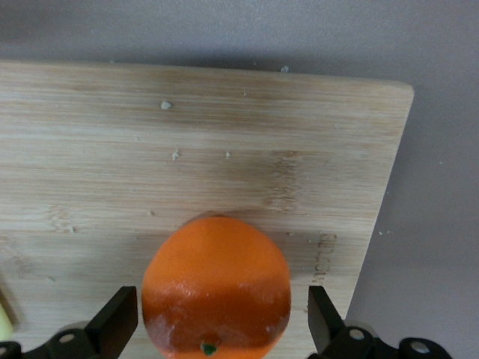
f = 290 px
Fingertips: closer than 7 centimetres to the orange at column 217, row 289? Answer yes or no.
yes
